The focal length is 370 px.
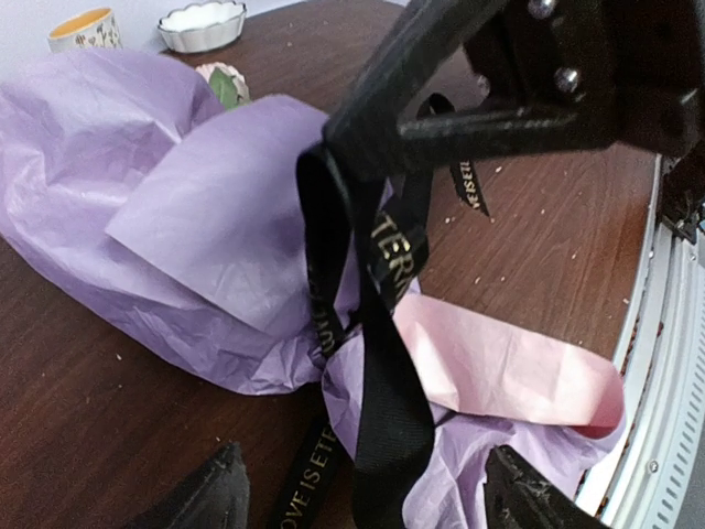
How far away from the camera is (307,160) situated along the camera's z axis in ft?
0.28

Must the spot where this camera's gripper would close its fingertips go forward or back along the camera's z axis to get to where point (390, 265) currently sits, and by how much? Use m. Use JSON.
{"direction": "forward", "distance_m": 0.034}

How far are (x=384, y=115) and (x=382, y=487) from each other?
110mm

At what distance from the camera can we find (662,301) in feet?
0.95

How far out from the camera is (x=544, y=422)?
0.14 metres

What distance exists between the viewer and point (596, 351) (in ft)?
0.84

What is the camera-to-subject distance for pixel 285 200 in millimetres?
152

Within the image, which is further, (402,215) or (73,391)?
(73,391)

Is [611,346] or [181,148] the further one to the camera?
[611,346]

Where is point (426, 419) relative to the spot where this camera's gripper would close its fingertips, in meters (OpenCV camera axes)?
(0.018, -0.010, 0.011)

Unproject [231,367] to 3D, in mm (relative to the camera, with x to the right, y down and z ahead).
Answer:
(-61, 43, 164)

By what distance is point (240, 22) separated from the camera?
45.1 centimetres

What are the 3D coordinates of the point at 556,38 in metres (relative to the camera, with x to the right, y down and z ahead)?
(0.047, -0.057, 0.068)

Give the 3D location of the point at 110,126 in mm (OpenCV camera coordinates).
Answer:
(-109, -65, 127)

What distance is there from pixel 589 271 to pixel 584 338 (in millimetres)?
73

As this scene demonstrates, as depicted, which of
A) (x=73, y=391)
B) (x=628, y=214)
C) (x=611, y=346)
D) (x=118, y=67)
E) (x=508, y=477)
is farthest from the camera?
(x=628, y=214)

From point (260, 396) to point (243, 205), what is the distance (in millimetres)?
128

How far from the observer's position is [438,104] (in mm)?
379

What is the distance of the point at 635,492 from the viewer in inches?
7.64

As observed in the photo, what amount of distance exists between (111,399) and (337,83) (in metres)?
0.41

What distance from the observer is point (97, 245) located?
0.13 m

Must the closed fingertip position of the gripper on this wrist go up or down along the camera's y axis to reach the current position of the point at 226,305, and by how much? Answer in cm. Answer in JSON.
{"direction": "up", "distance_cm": 4.2}

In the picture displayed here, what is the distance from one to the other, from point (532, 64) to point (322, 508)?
23.0 centimetres

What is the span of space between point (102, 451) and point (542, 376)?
0.26 m

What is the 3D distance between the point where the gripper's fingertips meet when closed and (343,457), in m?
0.12

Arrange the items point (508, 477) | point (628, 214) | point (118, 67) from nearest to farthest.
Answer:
1. point (508, 477)
2. point (118, 67)
3. point (628, 214)
